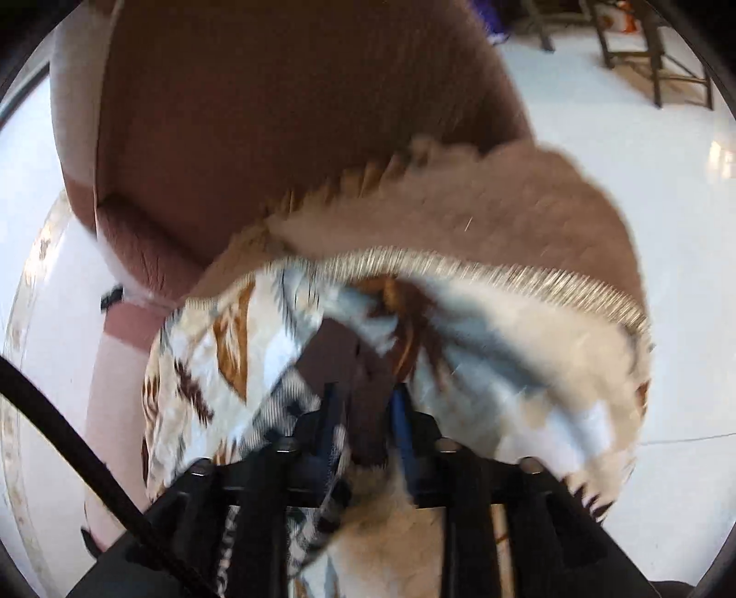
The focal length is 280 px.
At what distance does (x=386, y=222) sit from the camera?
197 millimetres

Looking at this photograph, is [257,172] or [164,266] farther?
[164,266]

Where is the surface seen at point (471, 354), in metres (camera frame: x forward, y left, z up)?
(0.151, -0.061, -0.022)

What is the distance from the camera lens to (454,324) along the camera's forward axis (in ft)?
0.49

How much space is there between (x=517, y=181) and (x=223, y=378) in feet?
1.32

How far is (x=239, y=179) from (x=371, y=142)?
224mm

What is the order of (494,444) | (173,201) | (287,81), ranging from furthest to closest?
(173,201), (287,81), (494,444)

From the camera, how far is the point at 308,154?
284mm

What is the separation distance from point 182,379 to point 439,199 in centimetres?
50.4

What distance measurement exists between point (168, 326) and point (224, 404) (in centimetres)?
27.0

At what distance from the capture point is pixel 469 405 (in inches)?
5.74

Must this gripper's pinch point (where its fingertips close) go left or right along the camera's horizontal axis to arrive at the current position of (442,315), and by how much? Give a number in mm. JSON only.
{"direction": "right", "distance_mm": 43}

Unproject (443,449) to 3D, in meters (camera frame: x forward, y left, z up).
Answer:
(0.077, -0.024, -0.041)

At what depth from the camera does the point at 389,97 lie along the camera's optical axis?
0.19 m

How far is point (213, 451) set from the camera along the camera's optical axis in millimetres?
311

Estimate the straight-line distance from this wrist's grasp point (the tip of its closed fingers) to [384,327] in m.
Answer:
0.07

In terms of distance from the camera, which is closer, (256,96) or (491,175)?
(491,175)

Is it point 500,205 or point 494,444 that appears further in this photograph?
point 500,205

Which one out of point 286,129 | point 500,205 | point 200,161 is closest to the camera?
point 500,205

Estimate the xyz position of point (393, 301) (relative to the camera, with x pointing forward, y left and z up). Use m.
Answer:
(0.179, -0.019, 0.009)

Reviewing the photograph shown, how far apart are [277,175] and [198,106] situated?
0.508 ft

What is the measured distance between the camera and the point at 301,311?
270mm

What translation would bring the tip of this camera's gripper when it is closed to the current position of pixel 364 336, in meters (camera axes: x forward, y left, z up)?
(0.062, 0.001, 0.023)

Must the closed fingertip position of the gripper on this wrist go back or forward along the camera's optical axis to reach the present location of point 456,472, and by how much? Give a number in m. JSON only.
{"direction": "back", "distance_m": 0.064}

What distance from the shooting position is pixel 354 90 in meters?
0.19

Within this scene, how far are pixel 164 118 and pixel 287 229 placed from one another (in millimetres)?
288

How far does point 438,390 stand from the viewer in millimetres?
159
